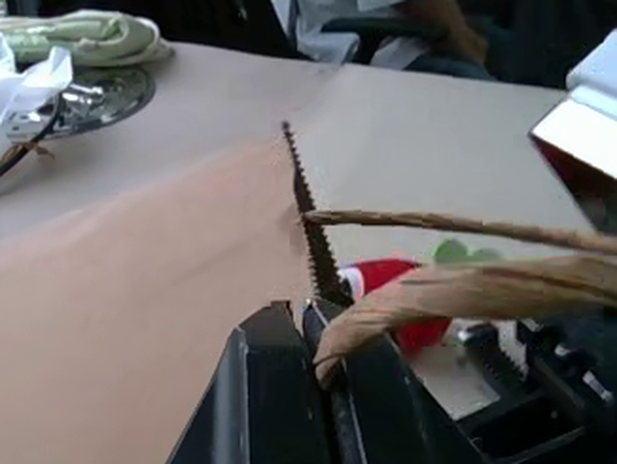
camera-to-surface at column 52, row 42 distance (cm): 68.4
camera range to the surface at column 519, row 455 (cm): 14.5
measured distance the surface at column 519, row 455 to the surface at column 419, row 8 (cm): 109.4
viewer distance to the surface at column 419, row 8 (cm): 116.5
